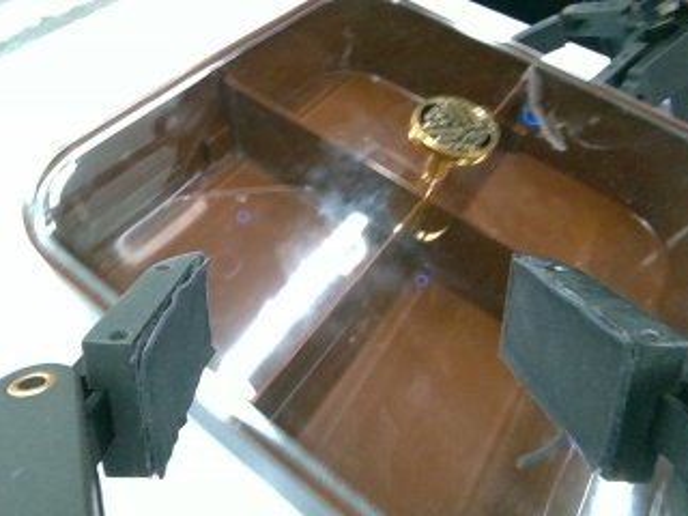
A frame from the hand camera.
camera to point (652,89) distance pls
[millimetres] ~270 millimetres.
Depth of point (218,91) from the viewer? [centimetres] ~24.2 centimetres.
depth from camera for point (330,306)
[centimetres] ~20.6 centimetres.
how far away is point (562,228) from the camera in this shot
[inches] ~10.9 inches.
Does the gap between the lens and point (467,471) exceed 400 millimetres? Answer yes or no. No.
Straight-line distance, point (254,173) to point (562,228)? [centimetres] ~18.0 centimetres.
